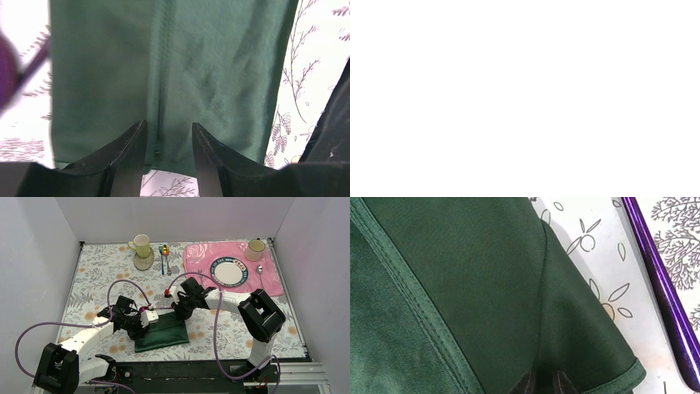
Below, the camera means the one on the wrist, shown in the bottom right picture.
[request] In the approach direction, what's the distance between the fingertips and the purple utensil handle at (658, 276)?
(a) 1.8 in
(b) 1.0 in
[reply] b
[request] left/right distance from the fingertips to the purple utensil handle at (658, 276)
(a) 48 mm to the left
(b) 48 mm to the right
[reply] b
